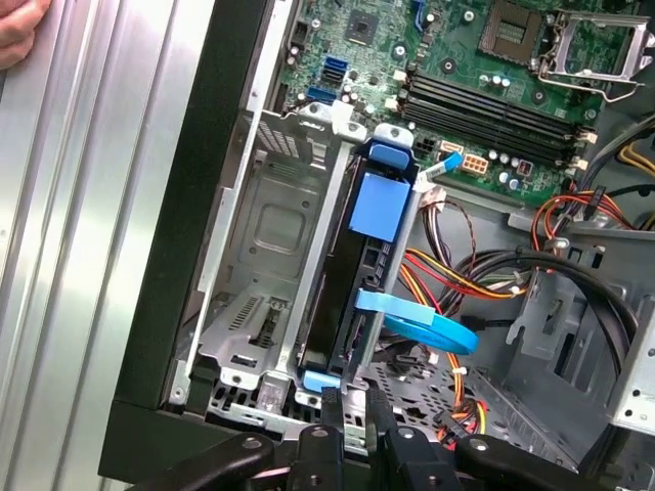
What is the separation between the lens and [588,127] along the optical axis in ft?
1.007

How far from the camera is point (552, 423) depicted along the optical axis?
273 mm

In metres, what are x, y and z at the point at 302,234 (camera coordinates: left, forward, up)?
(0.021, 0.333, 0.013)

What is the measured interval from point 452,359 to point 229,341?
0.144 metres

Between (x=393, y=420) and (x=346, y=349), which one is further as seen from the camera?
(x=346, y=349)

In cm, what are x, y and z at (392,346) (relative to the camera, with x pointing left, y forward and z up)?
(-4.5, 27.8, -6.6)

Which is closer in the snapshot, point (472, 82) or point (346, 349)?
point (346, 349)

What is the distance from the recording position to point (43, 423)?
349 millimetres

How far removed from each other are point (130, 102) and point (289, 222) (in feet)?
0.524

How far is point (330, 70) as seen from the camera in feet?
0.986

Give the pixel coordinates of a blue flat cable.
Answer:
[420, 328]

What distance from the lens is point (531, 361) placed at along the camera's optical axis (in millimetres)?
312

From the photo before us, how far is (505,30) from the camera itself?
1.015 feet

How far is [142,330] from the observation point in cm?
16.3

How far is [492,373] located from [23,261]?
1.346ft

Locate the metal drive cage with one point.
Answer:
(262, 256)

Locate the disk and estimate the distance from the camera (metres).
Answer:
(376, 210), 0.178 metres

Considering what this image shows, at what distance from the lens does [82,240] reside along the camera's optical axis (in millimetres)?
333

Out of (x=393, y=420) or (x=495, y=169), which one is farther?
(x=495, y=169)

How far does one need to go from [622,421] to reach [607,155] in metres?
0.211
